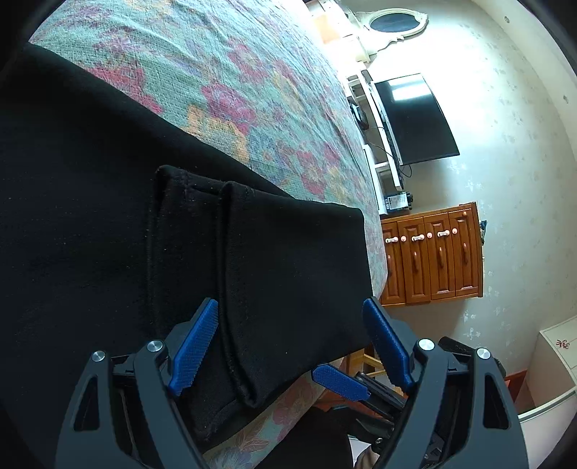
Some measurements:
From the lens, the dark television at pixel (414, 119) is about 130.3 centimeters away.
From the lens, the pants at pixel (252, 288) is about 12.7 centimeters away.
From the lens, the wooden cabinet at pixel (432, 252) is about 122.1 centimeters away.
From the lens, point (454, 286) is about 114.4 centimeters away.
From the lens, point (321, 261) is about 18.0 centimeters away.
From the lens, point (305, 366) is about 14.8 centimeters away.
